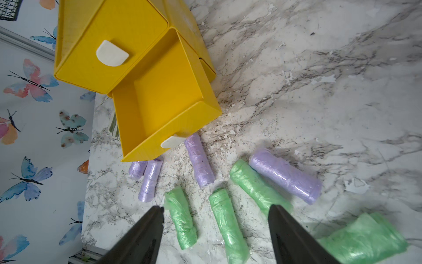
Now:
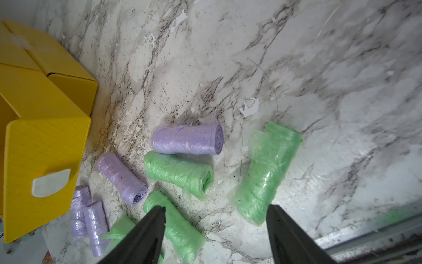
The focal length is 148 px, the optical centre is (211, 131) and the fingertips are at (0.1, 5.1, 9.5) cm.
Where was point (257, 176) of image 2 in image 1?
[346, 248]
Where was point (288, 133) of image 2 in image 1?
[398, 237]
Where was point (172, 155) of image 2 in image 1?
[260, 175]
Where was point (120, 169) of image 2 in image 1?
[202, 153]
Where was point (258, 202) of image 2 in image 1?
out of view
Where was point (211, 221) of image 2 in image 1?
[261, 245]
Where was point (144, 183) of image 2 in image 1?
[214, 175]
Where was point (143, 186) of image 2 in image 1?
[213, 178]
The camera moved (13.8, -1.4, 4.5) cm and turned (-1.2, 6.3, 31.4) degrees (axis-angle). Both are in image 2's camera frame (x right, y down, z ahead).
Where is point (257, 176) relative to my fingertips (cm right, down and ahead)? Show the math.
In image 1: (346, 248)
Lens distortion: small
With the camera's turn undone = (346, 248) rotated by (1.2, -6.3, -31.4) degrees = (353, 159)
Parallax in x = 353 − 257 = 96 px
Pixels from centre = 353 − 211 = 142 px
Depth = (focal length × move right − pixels from centre × move ahead) / parallax = (148 × 13.8 − 142 × 4.5) / 96 = (2042.4 − 639) / 96 = 1403.4 / 96 = 14.6 cm
Right of the camera ≈ 4.5 cm
Down from the camera ≈ 4.2 cm
Offset = (right, down, depth) − fingertips = (4.5, 4.2, 14.6) − (0.1, 5.1, 9.5) = (4.4, -0.9, 5.1) cm
Between the fingers? no
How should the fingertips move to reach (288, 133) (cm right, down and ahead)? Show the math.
In image 1: (398, 237)
Lens distortion: small
With the camera's turn undone = (398, 237) rotated by (1.2, -6.3, -31.4) degrees = (382, 126)
Parallax in x = 382 − 288 = 94 px
Pixels from centre = 382 − 211 = 171 px
Depth = (focal length × move right − pixels from centre × move ahead) / parallax = (148 × 13.8 − 171 × 4.5) / 94 = (2042.4 − 769.5) / 94 = 1272.9 / 94 = 13.5 cm
Right of the camera = (x − centre x) × depth / focal length = (288 − 211) × 13.5 / 148 = 7.0 cm
Down from the camera = (y − centre y) × depth / focal length = (133 − 131) × 13.5 / 148 = 0.2 cm
Offset = (right, down, depth) − fingertips = (7.0, 0.2, 13.5) − (0.1, 5.1, 9.5) = (6.9, -4.9, 4.0) cm
Between the fingers? no
